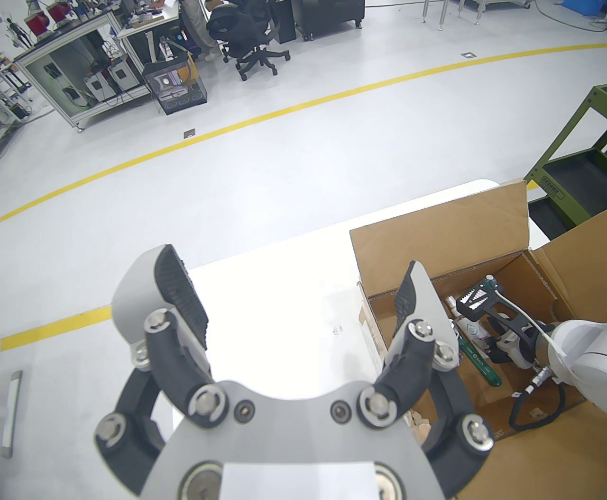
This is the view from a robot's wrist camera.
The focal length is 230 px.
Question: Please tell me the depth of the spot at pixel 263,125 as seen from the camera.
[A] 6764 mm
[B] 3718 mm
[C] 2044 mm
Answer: C

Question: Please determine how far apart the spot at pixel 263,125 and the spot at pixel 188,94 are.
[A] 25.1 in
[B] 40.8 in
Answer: B

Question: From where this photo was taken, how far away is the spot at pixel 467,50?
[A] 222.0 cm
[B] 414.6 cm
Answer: A

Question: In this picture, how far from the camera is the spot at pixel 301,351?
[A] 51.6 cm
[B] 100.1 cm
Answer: A

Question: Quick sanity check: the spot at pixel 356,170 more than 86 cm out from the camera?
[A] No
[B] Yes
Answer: B

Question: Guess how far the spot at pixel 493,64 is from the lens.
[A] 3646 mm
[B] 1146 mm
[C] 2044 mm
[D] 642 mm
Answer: C

